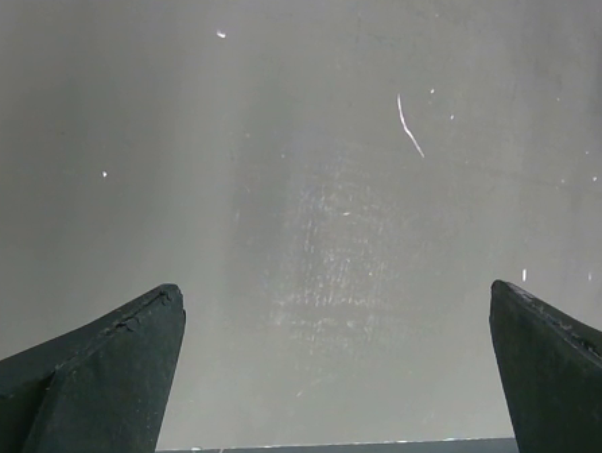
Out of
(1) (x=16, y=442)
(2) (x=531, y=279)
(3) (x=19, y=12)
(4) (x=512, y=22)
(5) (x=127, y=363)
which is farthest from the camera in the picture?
(2) (x=531, y=279)

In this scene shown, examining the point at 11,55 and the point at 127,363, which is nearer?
the point at 127,363

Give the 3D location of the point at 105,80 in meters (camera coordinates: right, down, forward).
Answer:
(-0.096, -0.072, 0.264)

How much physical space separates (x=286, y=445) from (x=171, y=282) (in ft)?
0.399

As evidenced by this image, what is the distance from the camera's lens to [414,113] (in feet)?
1.045

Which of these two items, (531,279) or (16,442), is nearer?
(16,442)

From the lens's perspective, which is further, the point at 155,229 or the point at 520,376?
the point at 155,229

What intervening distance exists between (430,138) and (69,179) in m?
0.205

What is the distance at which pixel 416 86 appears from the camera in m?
0.317

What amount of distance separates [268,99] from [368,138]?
6.4cm

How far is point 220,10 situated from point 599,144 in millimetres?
279

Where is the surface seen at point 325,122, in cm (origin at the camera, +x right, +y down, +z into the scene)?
(1.4, -6.0, 30.2)

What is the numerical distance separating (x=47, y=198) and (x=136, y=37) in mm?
91

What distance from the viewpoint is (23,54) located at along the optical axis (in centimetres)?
25.2

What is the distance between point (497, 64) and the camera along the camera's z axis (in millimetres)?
333

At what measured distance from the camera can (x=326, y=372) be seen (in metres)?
0.318

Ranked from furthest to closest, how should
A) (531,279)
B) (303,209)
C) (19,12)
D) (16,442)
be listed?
(531,279) > (303,209) > (19,12) > (16,442)

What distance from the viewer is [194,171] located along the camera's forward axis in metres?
0.282

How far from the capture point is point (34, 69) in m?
0.254

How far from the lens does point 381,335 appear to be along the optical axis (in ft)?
1.074

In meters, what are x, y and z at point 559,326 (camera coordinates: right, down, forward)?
(0.052, 0.020, 0.103)

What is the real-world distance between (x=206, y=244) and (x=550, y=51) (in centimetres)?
26.0

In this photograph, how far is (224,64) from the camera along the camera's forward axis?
0.281 metres
